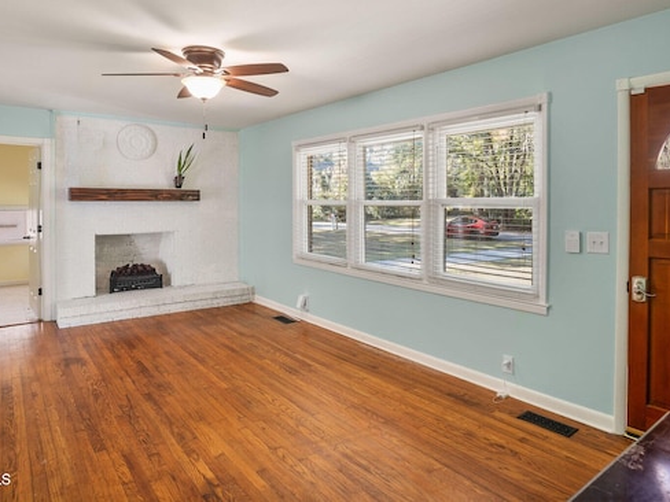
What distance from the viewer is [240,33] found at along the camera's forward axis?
3078 mm

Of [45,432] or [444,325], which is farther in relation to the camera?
[444,325]

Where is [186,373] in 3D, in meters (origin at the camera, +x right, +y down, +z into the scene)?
(-1.23, 1.02, 4.02)

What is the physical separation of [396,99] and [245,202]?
3.33 metres

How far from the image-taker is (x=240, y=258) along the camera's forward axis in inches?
282

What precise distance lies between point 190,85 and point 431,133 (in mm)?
1918

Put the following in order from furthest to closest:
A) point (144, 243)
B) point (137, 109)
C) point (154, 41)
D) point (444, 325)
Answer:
point (144, 243), point (137, 109), point (444, 325), point (154, 41)

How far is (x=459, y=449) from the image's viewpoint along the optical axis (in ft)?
8.80

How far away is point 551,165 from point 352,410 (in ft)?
6.98

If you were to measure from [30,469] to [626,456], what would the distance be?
276 centimetres

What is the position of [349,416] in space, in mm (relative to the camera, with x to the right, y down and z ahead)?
(98, 1094, 3159)

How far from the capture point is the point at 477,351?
3.66 m

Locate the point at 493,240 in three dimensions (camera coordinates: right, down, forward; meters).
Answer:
(1.21, -0.08, 3.58)

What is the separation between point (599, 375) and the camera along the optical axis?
2908 mm

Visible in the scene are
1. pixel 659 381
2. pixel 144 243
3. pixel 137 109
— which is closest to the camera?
pixel 659 381

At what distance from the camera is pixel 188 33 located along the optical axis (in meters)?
3.07

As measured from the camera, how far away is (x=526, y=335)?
10.9 feet

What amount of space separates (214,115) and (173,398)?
3692 mm

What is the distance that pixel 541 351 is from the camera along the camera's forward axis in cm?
323

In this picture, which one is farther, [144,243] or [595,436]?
[144,243]

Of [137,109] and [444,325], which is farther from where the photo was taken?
[137,109]

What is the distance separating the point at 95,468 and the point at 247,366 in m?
1.68

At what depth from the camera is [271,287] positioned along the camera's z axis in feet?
21.1
